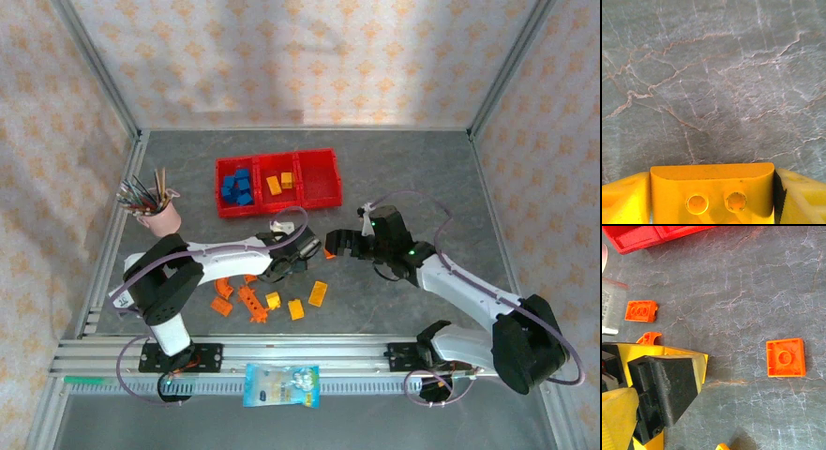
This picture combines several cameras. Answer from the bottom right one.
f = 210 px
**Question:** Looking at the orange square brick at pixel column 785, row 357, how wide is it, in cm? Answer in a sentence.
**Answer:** The orange square brick at pixel column 785, row 357 is approximately 3.3 cm in width.

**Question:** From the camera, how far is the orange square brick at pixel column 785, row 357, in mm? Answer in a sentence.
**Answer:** The orange square brick at pixel column 785, row 357 sits 185 mm from the camera.

